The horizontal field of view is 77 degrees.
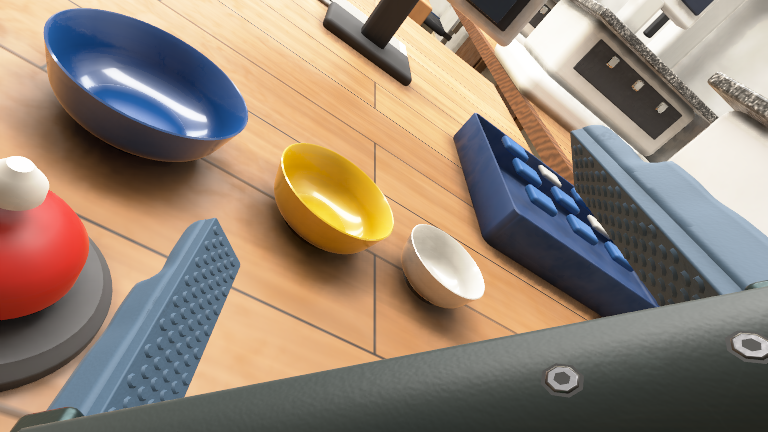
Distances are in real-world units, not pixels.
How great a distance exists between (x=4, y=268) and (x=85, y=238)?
46mm

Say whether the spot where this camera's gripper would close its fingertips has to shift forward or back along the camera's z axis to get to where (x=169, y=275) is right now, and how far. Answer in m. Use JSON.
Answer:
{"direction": "back", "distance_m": 0.024}

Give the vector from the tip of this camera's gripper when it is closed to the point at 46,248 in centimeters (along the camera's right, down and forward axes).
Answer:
(-16.2, 2.0, 7.6)

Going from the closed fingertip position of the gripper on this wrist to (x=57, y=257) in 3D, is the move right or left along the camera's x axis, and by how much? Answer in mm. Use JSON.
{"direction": "left", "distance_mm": 159}

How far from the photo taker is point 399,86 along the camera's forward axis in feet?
3.35

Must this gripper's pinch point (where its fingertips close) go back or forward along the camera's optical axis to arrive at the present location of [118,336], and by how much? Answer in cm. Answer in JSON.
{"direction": "back", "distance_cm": 4.2}

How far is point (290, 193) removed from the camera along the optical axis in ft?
1.34

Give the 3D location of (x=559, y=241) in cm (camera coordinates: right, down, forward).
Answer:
(25.9, 3.8, 71.4)

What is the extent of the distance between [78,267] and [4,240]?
3.6 centimetres

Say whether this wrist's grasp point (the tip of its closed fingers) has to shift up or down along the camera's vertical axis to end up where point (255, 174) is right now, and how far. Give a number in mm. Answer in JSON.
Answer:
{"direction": "up", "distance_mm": 37}

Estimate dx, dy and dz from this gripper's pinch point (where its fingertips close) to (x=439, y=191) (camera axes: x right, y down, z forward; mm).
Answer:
(83, -34, 596)

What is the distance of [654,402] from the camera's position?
0.169ft

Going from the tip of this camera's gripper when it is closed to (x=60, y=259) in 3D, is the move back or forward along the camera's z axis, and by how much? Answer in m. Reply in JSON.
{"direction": "forward", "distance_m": 0.081}

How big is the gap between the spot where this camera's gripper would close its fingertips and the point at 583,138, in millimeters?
58

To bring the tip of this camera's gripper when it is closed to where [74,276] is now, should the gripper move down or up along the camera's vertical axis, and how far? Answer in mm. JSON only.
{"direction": "down", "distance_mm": 34}

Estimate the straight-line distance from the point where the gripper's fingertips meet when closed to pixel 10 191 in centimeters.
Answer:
17.2

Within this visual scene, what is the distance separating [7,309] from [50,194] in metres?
0.06

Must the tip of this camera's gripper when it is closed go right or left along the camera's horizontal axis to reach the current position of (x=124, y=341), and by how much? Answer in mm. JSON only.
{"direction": "left", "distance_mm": 61}

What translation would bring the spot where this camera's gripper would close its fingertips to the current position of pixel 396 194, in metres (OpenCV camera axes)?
(0.014, -0.024, 0.492)

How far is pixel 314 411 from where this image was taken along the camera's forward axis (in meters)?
0.06
